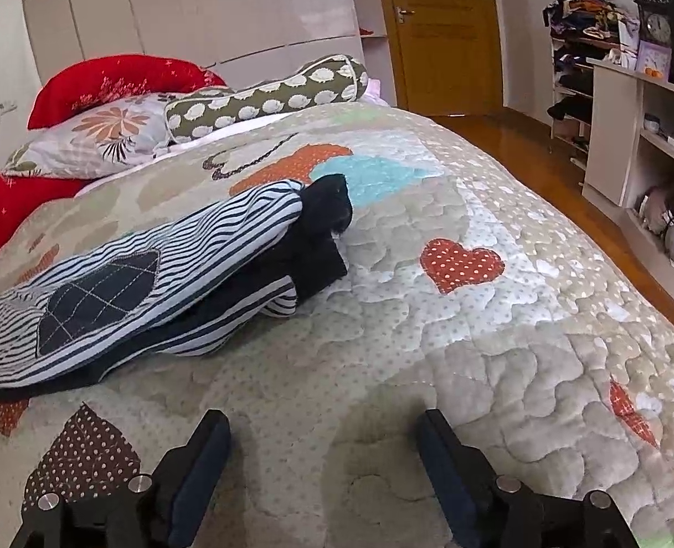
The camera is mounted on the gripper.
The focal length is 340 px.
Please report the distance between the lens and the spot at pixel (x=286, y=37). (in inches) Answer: about 64 inches
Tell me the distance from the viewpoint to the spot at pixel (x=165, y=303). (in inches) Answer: about 5 inches
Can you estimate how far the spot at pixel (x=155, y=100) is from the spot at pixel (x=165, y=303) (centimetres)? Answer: about 85 centimetres
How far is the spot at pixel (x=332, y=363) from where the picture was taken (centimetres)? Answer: about 13 centimetres
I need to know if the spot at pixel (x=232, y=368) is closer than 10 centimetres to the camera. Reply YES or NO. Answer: NO
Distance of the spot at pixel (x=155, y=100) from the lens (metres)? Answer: about 0.71 metres
